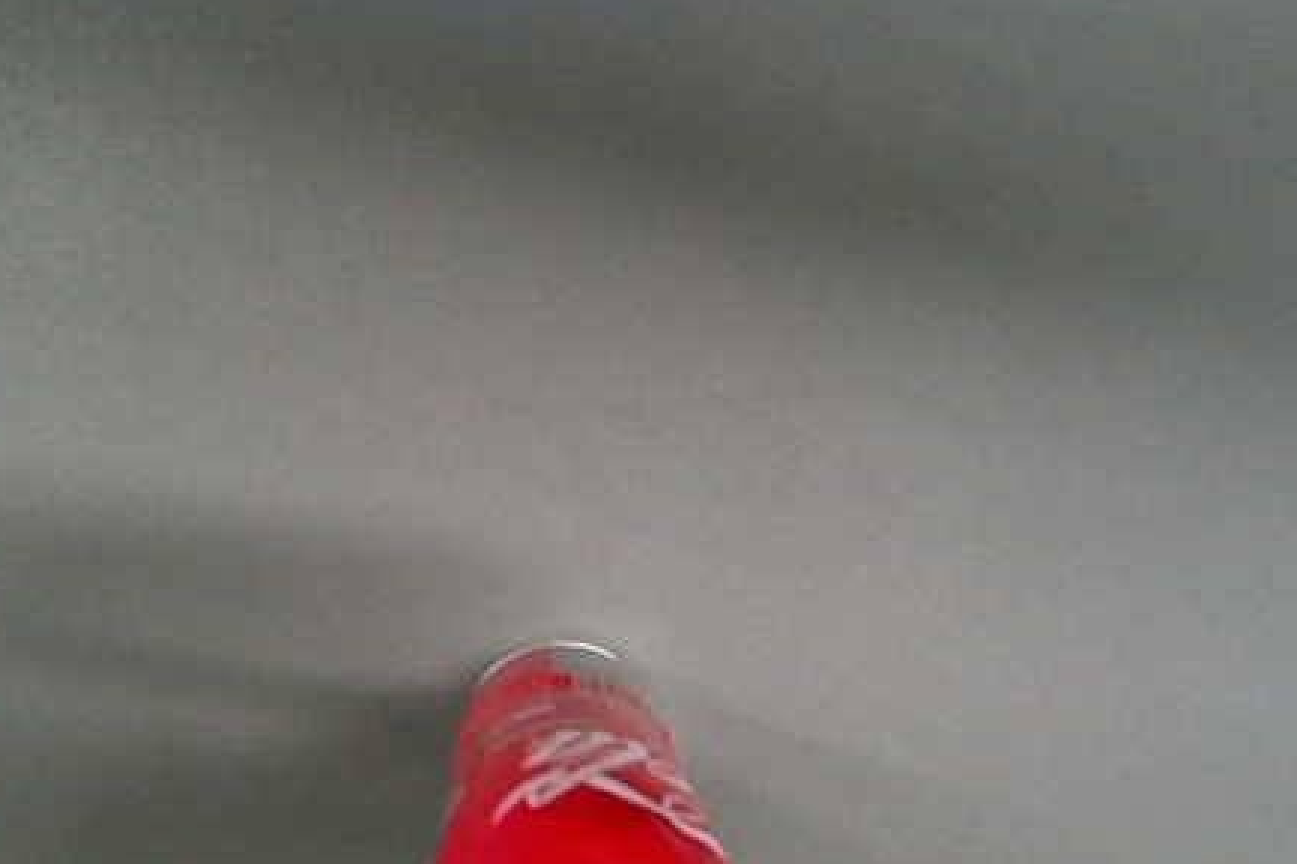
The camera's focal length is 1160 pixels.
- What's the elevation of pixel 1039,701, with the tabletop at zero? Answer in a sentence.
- Relative to the tabletop, the height of pixel 1039,701 is 0 mm.
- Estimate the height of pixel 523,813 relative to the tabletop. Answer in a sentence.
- Pixel 523,813 is 113 mm above the tabletop.
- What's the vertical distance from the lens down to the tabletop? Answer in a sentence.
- The lens's height over the tabletop is 275 mm.
